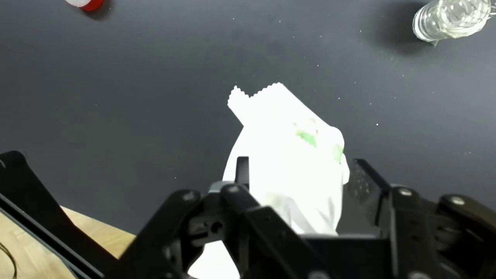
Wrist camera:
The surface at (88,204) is 0.0 centimetres above the tabletop.
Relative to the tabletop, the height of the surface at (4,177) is 18.3 centimetres.
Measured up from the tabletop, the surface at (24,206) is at 19.4 centimetres.
